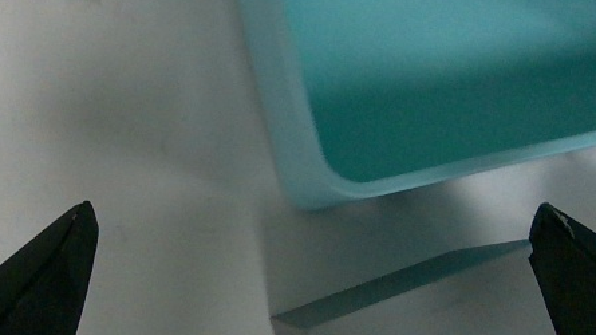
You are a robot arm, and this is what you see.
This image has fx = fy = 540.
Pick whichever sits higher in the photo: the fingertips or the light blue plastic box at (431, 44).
the light blue plastic box at (431, 44)

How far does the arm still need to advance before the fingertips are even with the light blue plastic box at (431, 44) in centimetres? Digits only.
17.7

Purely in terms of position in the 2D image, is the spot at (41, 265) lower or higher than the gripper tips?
lower

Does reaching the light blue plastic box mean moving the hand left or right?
right

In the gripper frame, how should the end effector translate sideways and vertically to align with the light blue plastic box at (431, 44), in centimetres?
8.4 to the right, 4.7 down

